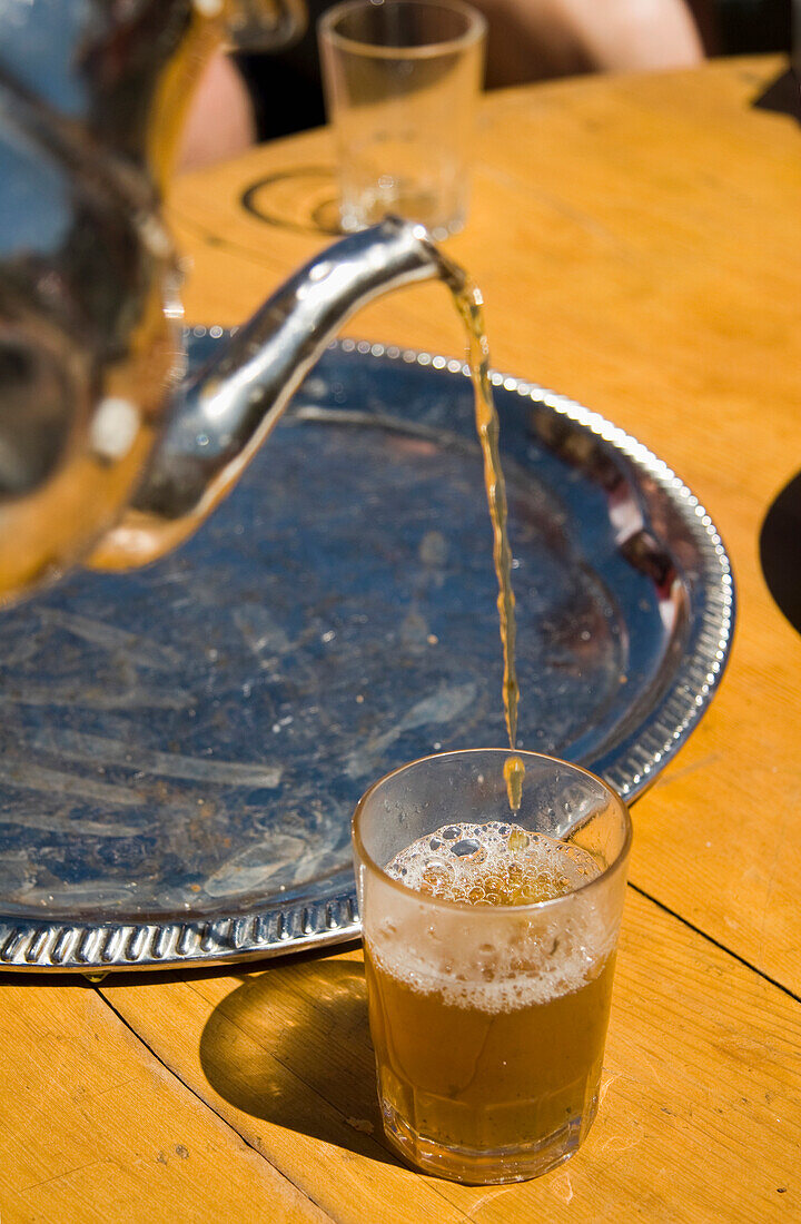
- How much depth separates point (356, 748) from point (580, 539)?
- 4.4 inches more distance.
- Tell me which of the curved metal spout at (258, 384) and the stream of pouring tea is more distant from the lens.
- I'd go with the stream of pouring tea.
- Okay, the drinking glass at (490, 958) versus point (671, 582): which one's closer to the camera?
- The drinking glass at (490, 958).
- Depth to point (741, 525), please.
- About 29.4 inches.
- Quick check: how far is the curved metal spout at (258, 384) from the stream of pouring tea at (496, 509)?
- It's about 4.6 inches.
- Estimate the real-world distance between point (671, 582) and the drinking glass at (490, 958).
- Best guess: 9.6 inches.
